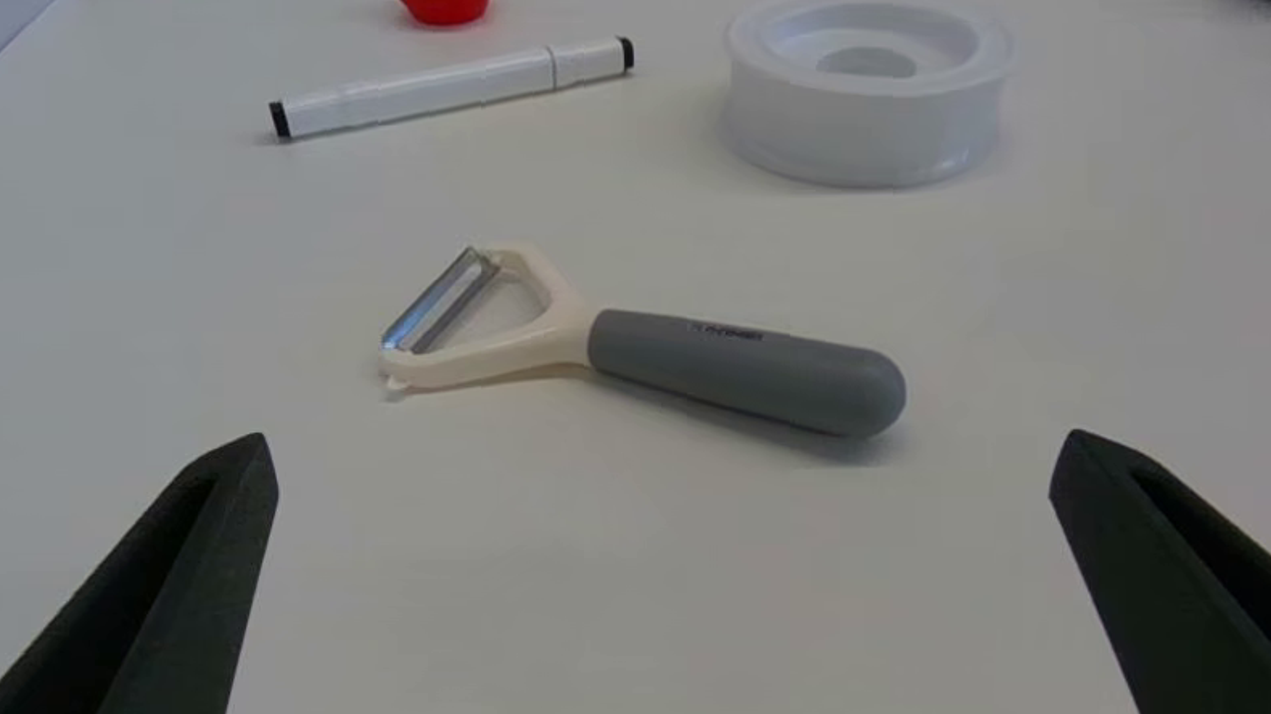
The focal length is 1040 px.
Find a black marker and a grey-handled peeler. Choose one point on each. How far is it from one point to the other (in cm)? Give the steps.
Black marker: pixel (451, 84), depth ≈ 43.4 cm
Grey-handled peeler: pixel (636, 346), depth ≈ 28.3 cm
Offset across the image ≈ 15.3 cm
Depth offset = 43.4 - 28.3 = 15.1 cm
Straight-line distance = sqrt(offset across the image^2 + depth offset^2) = sqrt(15.3^2 + 15.1^2) = 21.5 cm
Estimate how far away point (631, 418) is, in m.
0.282
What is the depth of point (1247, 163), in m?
0.371
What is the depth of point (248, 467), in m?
0.113
